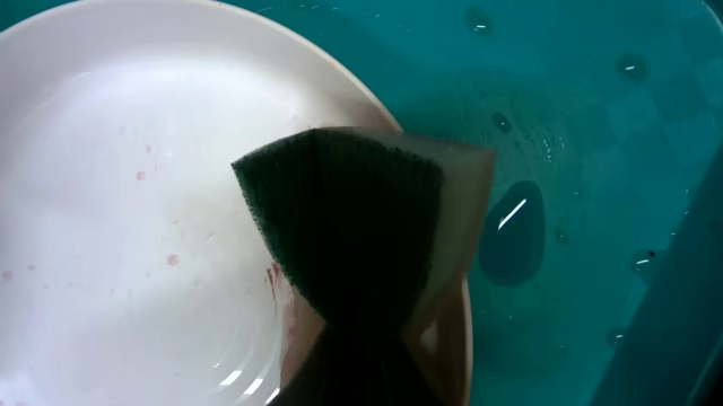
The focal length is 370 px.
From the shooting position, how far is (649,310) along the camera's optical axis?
0.332ft

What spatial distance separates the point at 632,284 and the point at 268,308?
0.107 m

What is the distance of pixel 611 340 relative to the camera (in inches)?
4.07

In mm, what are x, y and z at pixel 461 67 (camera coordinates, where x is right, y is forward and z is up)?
(31, 108, 40)

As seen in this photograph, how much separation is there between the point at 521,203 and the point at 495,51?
4.5 cm

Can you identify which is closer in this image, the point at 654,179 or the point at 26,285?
the point at 654,179

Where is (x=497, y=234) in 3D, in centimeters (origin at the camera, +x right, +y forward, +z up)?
(4.1, 10.7, -1.0)

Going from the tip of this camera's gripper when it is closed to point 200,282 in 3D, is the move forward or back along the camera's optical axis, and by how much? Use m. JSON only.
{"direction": "forward", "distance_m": 0.024}

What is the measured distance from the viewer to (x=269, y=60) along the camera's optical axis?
11.0 cm

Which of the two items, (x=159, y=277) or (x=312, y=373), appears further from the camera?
(x=159, y=277)

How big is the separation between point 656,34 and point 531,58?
33 millimetres

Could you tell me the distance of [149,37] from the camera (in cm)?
11.2

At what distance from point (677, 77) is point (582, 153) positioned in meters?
0.032

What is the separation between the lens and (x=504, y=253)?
10.7 cm

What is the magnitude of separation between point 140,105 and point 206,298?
0.220ft

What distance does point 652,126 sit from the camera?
0.333 ft

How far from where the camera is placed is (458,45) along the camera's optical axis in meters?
0.108

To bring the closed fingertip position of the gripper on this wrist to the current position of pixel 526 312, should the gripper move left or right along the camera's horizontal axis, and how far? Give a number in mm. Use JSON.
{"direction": "right", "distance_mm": 50}

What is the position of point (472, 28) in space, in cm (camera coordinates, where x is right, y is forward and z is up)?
(3.4, 10.8, 5.1)

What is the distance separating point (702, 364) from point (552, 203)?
55 mm

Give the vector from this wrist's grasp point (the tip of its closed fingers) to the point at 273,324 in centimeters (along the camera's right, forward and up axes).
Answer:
(-2.6, 2.1, -0.4)

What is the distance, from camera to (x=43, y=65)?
4.58 inches

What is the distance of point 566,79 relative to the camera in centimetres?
10.4

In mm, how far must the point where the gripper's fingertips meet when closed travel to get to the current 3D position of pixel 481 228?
47

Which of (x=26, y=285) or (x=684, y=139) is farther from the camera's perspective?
(x=26, y=285)

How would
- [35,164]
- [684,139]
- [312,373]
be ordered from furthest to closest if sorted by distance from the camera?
[35,164]
[684,139]
[312,373]

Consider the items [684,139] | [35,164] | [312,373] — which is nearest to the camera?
[312,373]
